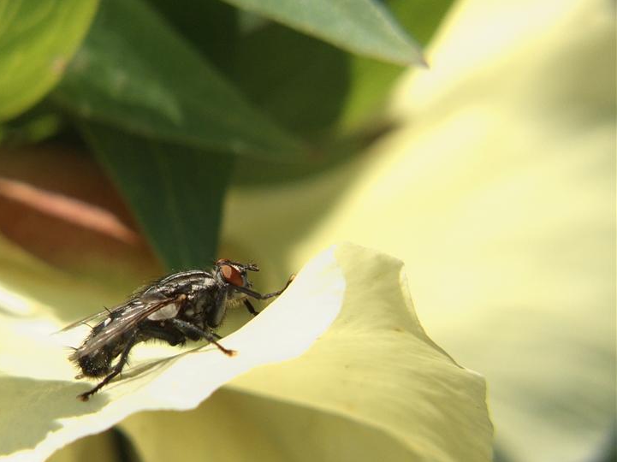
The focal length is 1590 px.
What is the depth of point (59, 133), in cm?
10.4
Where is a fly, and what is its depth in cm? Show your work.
Pixel: (164, 317)
Edge pixels: (72, 360), (291, 278)
Apparent size = sqrt((291 - 72)^2 + (360 - 278)^2) = 234 px
True size ≈ 1.3 cm
Depth = focal length * true size / apparent size = 1590 * 1.3 / 234 = 8.8 cm
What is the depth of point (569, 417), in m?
0.099
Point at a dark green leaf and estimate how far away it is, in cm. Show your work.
Pixel: (160, 85)
Edge pixels: (85, 40), (297, 160)
Apparent size = sqrt((297 - 85)^2 + (160 - 40)^2) = 244 px
True size ≈ 1.4 cm
Depth = focal length * true size / apparent size = 1590 * 1.4 / 244 = 9.1 cm
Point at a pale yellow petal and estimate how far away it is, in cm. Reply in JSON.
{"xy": [377, 405], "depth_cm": 8.1}
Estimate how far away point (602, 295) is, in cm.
9.7
